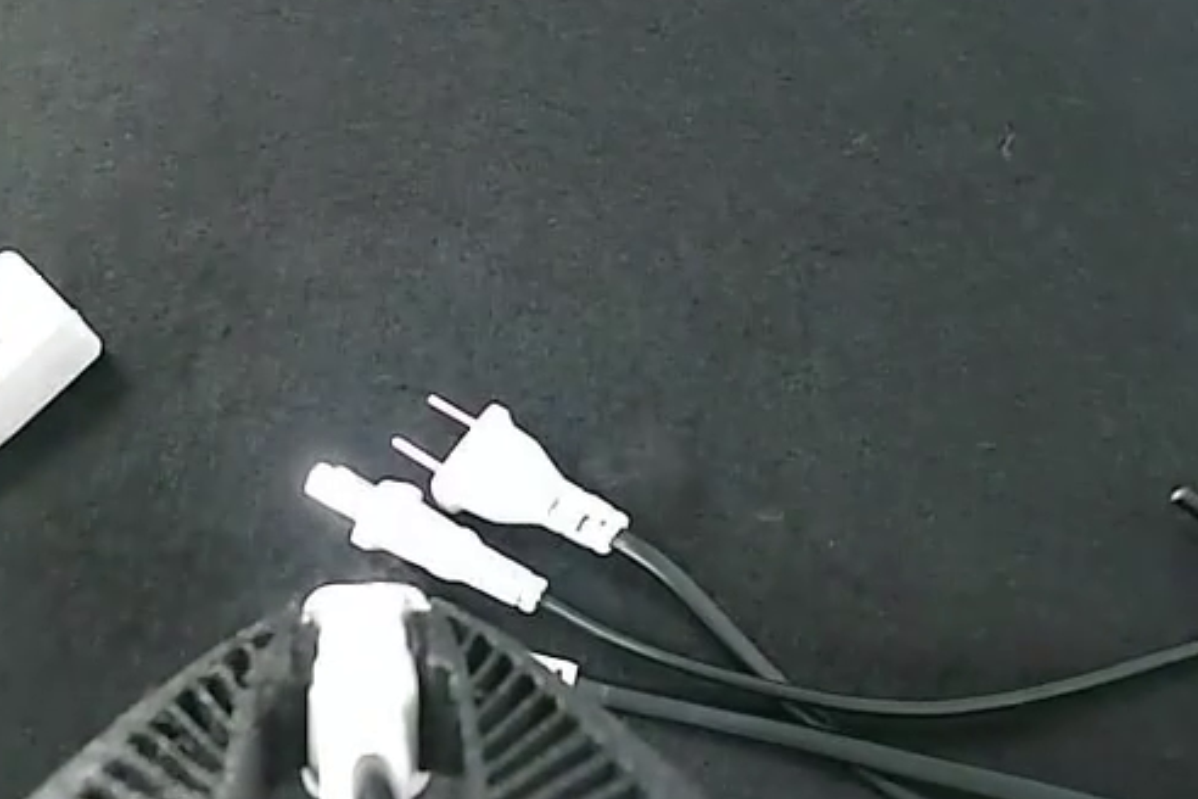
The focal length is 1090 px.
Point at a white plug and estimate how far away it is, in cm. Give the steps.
Pixel: (390, 512)
Edge pixels: (306, 485), (542, 577)
Apparent size = sqrt((542 - 306)**2 + (577 - 485)**2) = 253 px
True size ~ 5.2 cm
Distance = focal length * true size / apparent size = 1090 * 5.2 / 253 = 22.4 cm
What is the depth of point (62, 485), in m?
0.24
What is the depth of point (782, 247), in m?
0.24
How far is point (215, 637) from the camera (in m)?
0.22
